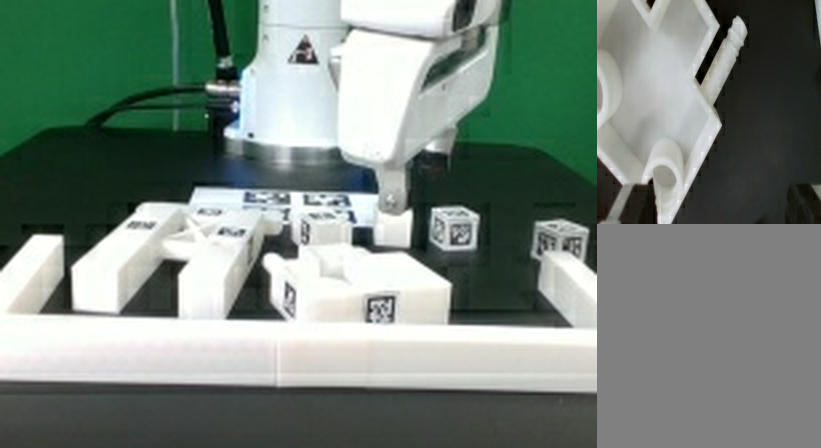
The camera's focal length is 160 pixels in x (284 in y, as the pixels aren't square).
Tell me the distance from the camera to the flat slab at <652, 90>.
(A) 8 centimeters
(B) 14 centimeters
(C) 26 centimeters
(B)
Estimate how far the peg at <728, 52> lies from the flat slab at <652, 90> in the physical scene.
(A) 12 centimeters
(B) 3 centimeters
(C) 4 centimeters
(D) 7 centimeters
(D)
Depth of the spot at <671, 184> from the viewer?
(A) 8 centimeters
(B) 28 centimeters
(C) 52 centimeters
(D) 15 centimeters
(D)
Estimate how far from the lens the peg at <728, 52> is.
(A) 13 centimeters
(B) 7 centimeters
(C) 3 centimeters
(A)
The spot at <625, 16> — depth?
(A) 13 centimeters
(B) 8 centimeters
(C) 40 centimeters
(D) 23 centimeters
(A)
